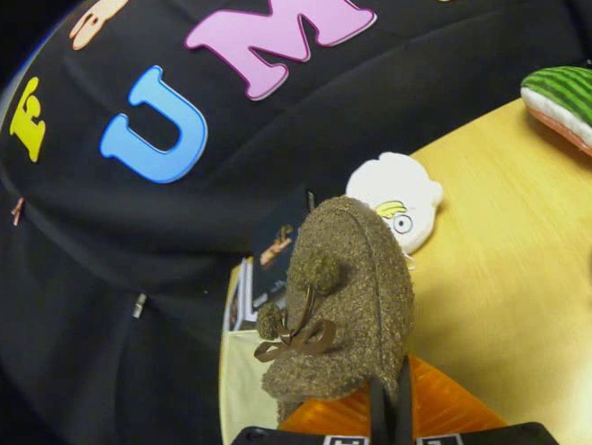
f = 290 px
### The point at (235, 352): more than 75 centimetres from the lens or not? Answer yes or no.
no

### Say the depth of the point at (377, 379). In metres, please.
0.101 metres

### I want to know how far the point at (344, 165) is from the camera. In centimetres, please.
77.0 centimetres

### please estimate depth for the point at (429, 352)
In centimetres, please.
32.3 centimetres

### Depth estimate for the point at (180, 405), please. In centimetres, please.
80.3 centimetres

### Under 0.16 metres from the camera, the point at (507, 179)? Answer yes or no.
no

